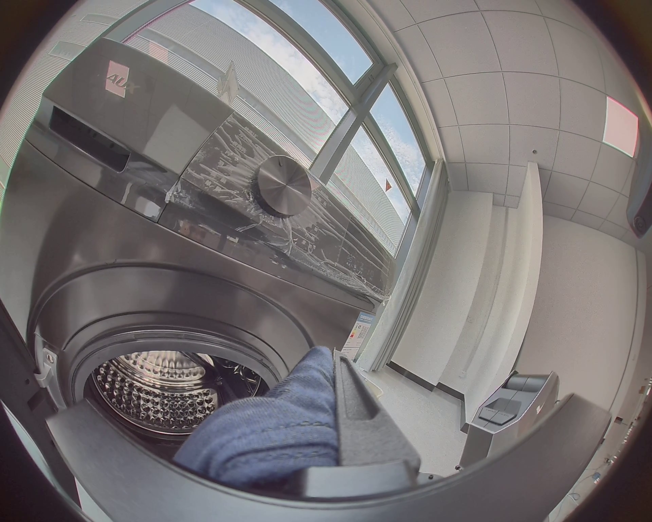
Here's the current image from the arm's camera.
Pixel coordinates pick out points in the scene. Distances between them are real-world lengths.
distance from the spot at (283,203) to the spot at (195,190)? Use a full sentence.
Measured point to point, the spot at (283,203) and the spot at (195,190) are 7.4 centimetres apart.

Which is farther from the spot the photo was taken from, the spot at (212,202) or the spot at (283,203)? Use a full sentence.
Of the pair the spot at (212,202) and the spot at (283,203), the one farther out is the spot at (283,203).

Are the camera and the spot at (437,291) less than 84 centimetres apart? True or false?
false

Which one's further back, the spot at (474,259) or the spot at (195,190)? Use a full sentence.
Ranking the spot at (474,259) and the spot at (195,190) by depth, the farther comes out as the spot at (474,259).

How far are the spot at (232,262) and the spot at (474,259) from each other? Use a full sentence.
The segment joining the spot at (232,262) and the spot at (474,259) has a length of 264.8 centimetres.

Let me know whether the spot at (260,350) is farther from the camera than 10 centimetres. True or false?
true

